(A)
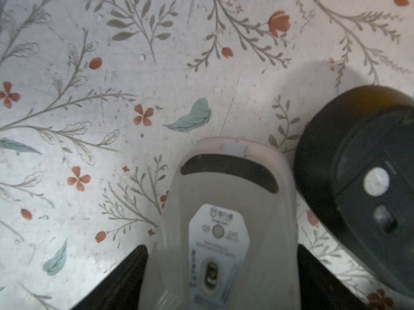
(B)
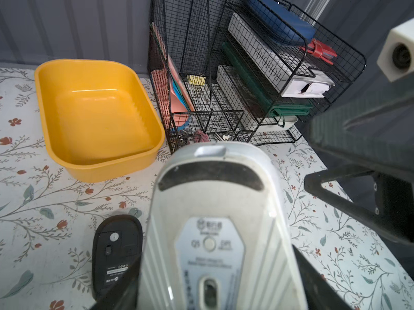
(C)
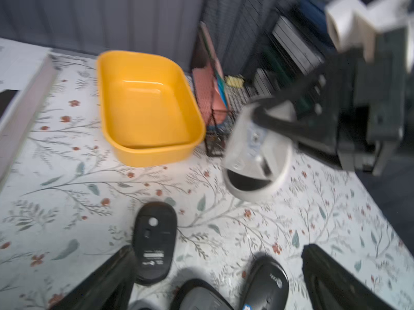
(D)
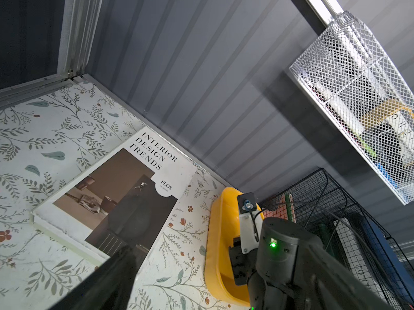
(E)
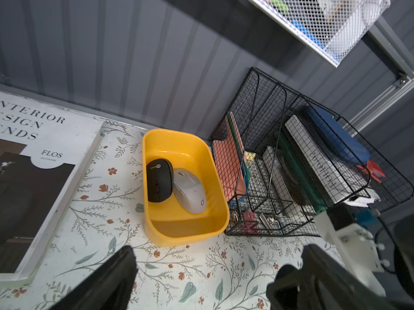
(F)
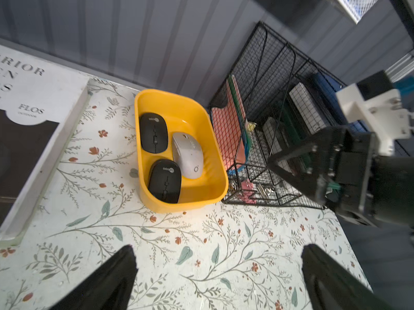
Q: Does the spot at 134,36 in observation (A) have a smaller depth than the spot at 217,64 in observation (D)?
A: yes
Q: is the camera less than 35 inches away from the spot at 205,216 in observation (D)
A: yes
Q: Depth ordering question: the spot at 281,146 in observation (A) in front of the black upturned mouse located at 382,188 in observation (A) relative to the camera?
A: no
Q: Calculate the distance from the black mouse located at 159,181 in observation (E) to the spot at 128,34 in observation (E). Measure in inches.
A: 11.6
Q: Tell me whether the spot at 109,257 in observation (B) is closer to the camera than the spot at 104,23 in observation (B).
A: yes
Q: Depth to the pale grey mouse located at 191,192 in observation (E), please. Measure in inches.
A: 14.8
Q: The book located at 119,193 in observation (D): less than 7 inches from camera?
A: no
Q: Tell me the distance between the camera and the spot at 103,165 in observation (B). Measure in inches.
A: 10.1
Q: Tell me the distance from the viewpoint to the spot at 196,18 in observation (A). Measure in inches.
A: 3.7
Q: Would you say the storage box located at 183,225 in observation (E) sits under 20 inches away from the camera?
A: yes
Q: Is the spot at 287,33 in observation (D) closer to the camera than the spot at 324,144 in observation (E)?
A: yes
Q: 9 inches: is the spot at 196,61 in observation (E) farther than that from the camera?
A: yes
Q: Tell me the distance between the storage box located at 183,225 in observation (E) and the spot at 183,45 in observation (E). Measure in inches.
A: 14.5
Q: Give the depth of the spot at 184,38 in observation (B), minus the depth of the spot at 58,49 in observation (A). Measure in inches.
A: 14.9
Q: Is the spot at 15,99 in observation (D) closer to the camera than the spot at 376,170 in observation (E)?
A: yes
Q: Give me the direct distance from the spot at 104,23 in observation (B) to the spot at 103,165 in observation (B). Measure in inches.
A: 13.6
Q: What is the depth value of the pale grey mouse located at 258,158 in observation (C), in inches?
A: 5.9
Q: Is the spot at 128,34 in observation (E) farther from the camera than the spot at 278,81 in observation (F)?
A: no
